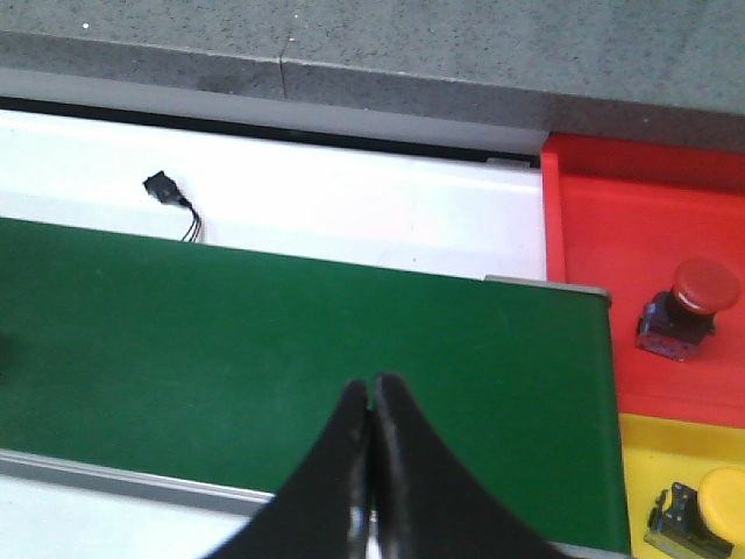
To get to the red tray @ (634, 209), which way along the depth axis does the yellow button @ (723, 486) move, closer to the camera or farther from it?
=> Farther.
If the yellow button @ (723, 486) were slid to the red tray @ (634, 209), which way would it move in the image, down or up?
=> Up.
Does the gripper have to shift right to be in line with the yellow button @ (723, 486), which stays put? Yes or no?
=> Yes.
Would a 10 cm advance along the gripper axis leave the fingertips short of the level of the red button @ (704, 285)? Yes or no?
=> Yes.
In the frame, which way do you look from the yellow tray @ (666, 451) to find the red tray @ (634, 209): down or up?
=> Up.
